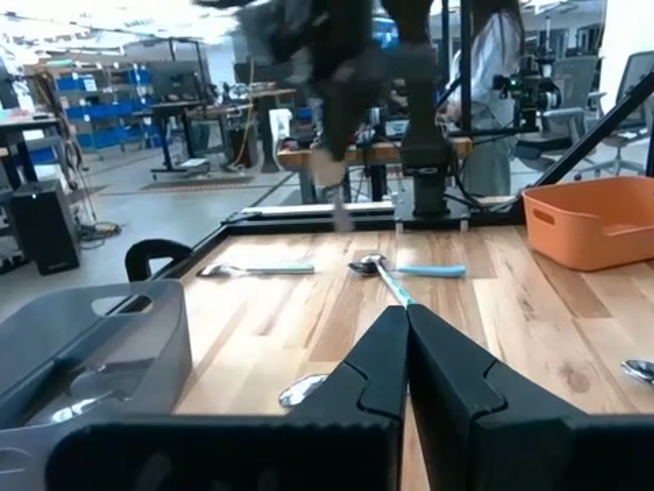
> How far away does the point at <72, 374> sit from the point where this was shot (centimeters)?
44.7 centimeters or so.
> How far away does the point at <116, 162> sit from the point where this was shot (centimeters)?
542.3 centimeters or so.
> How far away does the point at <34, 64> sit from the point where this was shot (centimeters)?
439.5 centimeters or so.
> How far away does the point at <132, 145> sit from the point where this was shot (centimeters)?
544.5 centimeters or so.
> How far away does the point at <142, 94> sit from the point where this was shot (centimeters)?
497.2 centimeters or so.
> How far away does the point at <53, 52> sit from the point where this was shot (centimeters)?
447.2 centimeters or so.
